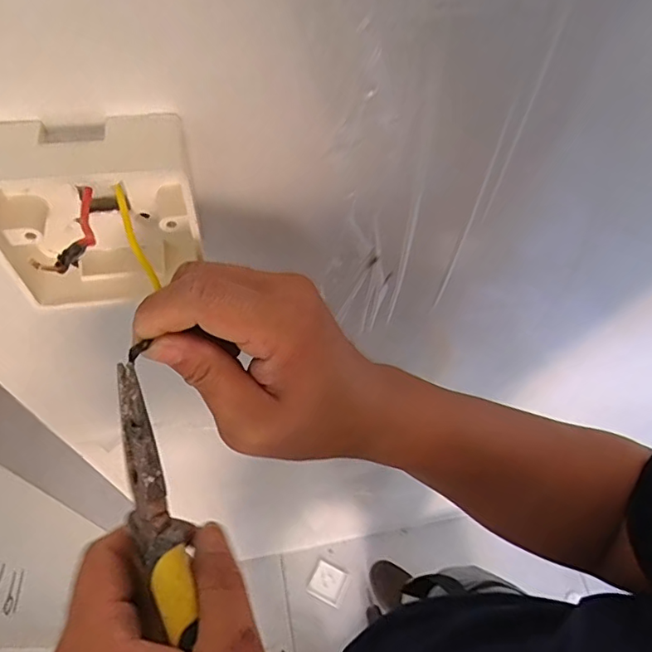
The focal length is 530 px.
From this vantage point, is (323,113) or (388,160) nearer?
(323,113)

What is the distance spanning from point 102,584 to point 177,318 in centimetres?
10.8

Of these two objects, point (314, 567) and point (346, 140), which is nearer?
point (346, 140)

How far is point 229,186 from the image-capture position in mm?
256

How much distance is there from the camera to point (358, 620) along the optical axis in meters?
1.28

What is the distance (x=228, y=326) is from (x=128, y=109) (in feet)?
0.32

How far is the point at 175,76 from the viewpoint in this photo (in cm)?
20.6

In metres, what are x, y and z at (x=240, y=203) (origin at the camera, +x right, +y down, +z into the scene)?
(-0.043, -0.063, 0.269)

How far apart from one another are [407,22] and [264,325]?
12.9cm

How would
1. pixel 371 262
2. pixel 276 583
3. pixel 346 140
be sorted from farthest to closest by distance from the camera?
pixel 276 583 > pixel 371 262 > pixel 346 140

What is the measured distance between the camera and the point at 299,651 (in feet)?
4.08

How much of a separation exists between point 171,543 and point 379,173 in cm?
19.5

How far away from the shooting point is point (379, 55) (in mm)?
204

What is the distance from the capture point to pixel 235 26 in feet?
0.62

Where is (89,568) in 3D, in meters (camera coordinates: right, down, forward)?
(-0.095, 0.098, 0.212)

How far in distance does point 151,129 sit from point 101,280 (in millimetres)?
91

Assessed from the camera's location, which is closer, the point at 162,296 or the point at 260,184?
the point at 162,296

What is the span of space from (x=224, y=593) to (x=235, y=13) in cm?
21.9

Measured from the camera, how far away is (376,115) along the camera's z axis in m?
0.23

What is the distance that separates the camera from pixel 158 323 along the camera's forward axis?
0.22m

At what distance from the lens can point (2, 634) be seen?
404 millimetres

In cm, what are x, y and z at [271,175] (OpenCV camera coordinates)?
(-2.6, -7.3, 25.5)

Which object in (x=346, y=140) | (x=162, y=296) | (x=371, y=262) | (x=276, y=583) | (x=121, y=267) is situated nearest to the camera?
(x=162, y=296)
